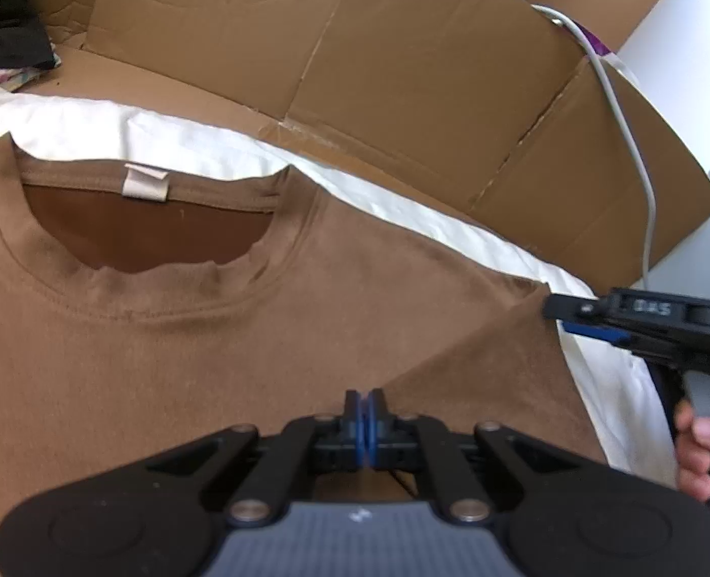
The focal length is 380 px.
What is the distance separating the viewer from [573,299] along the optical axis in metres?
0.229

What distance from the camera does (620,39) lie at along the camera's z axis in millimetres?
413

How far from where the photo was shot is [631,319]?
0.177 meters

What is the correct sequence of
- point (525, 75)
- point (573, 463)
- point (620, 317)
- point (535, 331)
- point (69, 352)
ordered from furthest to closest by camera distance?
1. point (525, 75)
2. point (535, 331)
3. point (620, 317)
4. point (69, 352)
5. point (573, 463)

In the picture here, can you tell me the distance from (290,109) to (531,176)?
0.799 feet

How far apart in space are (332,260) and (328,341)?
52 millimetres

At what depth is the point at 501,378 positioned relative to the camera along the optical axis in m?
0.201

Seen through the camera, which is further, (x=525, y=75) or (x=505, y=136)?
(x=505, y=136)

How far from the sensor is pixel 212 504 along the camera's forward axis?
0.062 m

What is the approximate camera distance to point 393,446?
0.094m

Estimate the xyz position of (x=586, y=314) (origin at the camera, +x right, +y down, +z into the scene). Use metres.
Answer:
(0.153, 0.016, 0.215)

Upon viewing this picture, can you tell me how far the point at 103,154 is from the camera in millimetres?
178

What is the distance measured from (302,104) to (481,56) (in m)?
0.172

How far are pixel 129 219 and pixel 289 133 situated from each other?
0.214m

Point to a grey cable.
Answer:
(632, 146)

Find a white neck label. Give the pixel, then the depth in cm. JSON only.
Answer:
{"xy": [145, 183], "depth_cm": 17.3}

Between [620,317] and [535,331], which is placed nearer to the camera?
[620,317]

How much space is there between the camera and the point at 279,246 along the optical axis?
0.198 metres

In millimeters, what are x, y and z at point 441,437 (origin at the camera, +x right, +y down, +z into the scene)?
(22, 38, 88)
